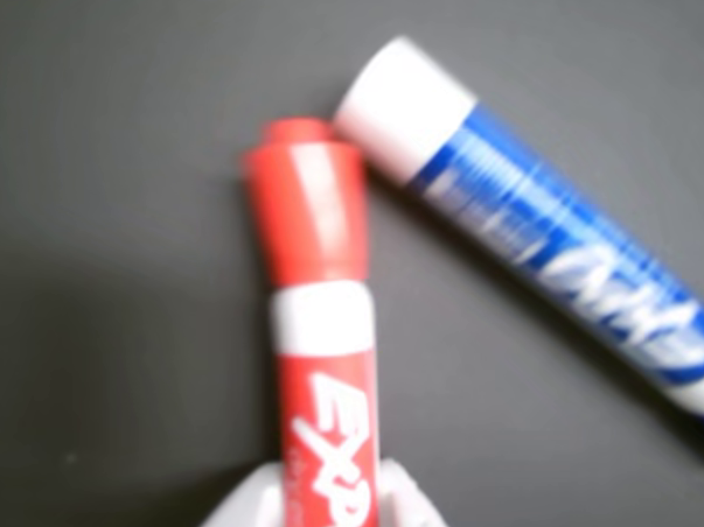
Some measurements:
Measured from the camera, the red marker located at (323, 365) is 2.6 inches away.
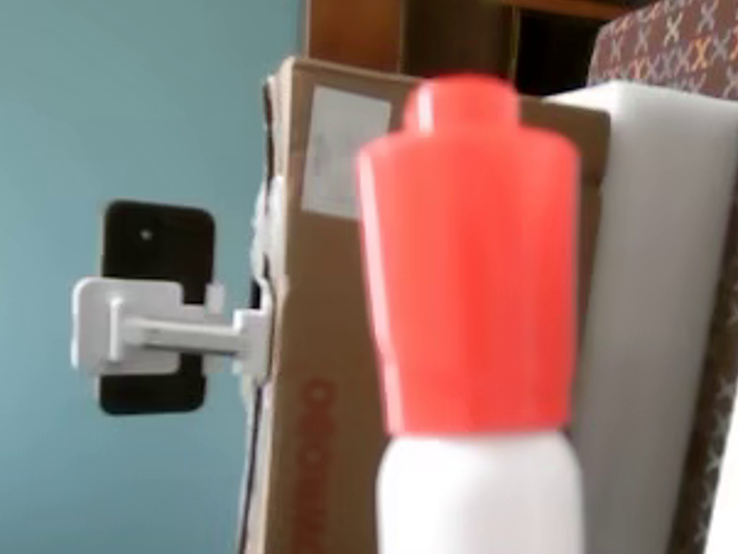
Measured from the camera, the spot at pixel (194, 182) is 99.1 inches away.
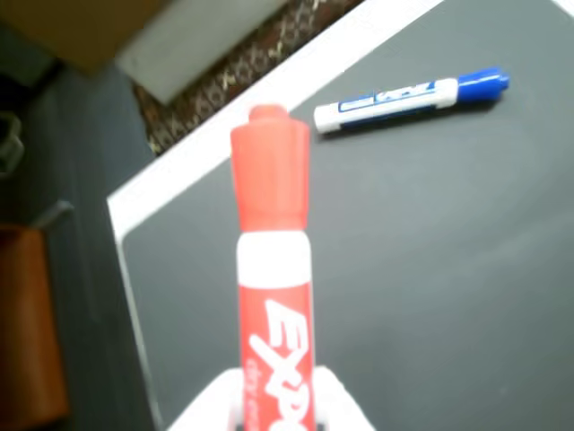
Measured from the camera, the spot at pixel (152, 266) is 12.0 inches away.
